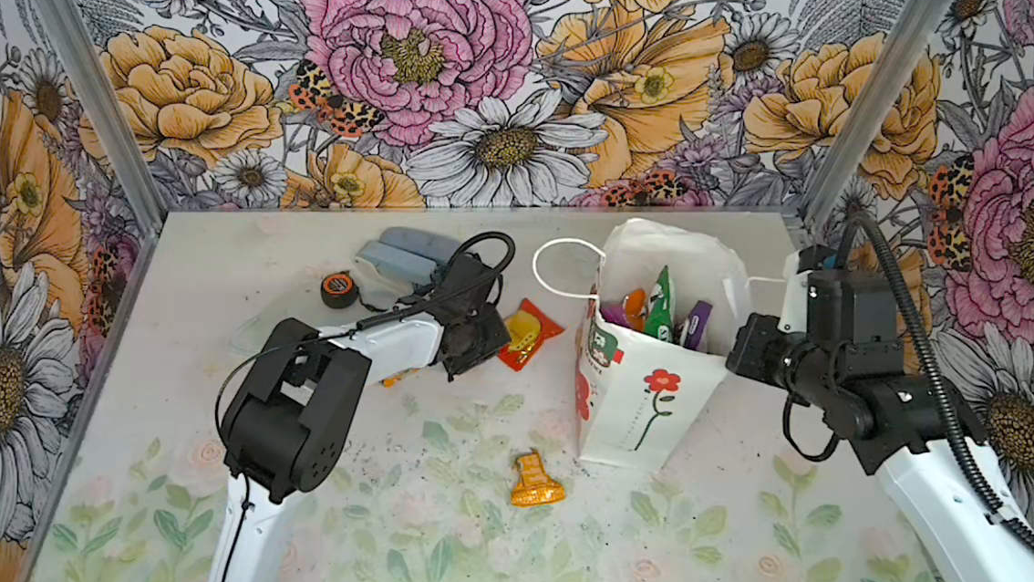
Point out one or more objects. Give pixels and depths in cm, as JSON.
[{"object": "small orange snack packet", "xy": [532, 486], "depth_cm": 90.0}]
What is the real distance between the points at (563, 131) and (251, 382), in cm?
72.9
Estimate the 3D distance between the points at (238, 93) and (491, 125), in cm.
40.0
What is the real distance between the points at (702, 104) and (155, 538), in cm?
100.8
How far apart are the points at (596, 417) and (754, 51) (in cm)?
60.9
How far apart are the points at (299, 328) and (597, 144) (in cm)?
71.5
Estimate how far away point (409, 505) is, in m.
0.897
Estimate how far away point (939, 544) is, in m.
0.480
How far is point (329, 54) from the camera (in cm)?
102.8
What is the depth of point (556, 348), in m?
1.045
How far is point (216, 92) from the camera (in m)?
1.071
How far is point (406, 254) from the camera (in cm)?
109.8
